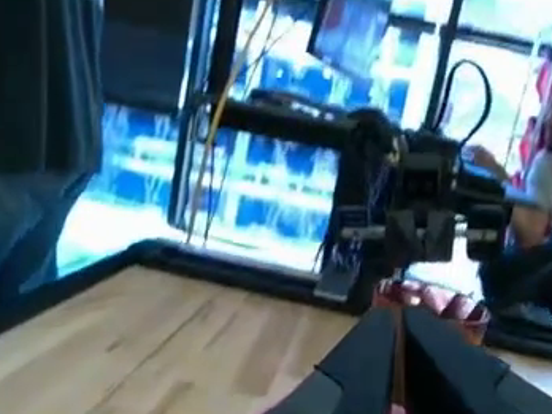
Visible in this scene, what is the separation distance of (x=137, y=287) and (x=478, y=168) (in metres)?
0.491

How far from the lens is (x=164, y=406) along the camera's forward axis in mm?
461

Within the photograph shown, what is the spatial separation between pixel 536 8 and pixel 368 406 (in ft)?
8.046

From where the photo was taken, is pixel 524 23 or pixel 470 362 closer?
pixel 470 362

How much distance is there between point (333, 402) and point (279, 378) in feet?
1.674

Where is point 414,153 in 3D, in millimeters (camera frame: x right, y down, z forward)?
(160, -62, 579)

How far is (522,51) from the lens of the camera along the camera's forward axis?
207.9 centimetres

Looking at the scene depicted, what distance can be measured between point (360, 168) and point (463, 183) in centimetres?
45.4

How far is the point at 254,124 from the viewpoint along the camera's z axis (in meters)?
1.105

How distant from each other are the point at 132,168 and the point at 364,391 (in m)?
3.087

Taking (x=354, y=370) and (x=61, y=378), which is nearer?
(x=354, y=370)

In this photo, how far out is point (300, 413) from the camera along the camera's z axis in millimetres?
62

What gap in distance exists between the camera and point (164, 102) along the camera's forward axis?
2.837m

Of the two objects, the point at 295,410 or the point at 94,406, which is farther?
the point at 94,406

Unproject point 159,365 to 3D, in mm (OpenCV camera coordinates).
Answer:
(-119, 164, 537)

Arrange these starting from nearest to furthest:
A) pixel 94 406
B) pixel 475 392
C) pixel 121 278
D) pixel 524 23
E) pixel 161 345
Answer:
1. pixel 475 392
2. pixel 94 406
3. pixel 161 345
4. pixel 121 278
5. pixel 524 23

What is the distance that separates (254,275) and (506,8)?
1.905 m

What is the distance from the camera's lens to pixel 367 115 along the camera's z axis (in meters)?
1.056

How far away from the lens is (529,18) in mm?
2101

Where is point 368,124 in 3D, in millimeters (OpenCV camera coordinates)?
(188, -165, 1029)

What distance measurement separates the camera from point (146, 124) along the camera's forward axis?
297.5 centimetres

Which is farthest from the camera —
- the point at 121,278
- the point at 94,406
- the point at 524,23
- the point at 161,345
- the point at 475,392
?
the point at 524,23

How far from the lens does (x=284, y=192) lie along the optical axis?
8.918ft
